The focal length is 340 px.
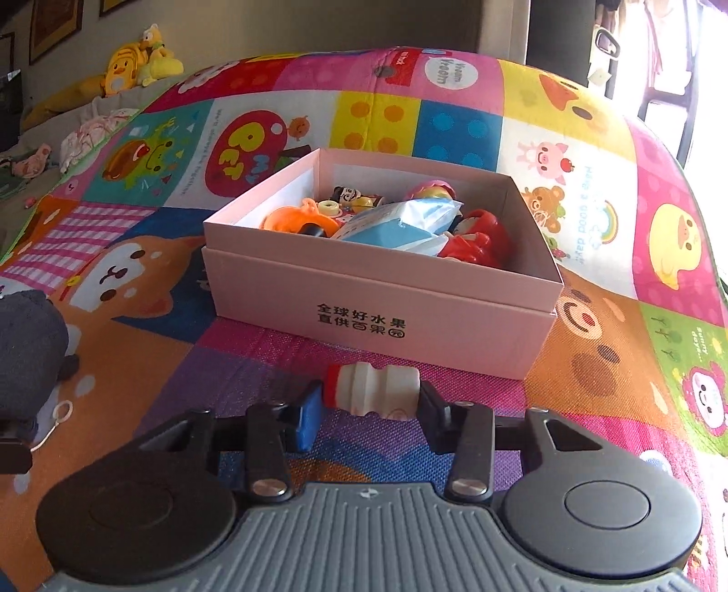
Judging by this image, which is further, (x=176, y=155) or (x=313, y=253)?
(x=176, y=155)

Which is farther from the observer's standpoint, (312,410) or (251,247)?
(251,247)

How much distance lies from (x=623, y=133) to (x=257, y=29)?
128.5 cm

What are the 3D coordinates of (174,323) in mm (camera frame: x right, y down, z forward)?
(-133, 11, 204)

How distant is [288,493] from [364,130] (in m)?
0.392

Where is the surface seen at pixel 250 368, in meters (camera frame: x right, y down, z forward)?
(-0.067, 0.034, 0.181)

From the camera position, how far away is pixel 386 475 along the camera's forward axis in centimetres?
13.9

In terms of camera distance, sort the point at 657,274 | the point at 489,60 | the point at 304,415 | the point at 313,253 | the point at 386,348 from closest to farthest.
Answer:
the point at 304,415, the point at 313,253, the point at 386,348, the point at 657,274, the point at 489,60

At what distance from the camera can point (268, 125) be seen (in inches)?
14.88

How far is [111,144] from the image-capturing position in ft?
1.349

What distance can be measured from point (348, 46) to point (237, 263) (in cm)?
120.0

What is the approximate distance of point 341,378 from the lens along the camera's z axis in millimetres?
131

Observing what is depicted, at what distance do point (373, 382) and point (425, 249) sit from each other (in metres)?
0.088

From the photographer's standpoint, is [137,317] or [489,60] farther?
[489,60]

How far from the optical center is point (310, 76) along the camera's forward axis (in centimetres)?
37.2

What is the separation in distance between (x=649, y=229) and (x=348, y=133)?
0.406 meters

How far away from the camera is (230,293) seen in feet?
0.638

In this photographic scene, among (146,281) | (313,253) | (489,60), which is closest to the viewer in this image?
(313,253)

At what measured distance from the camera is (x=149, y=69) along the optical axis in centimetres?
85.9

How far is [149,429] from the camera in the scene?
0.140 metres

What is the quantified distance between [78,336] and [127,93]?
1382 mm

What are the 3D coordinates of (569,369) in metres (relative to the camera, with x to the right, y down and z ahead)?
(0.130, 0.040, 0.191)

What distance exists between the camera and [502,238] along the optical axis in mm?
233
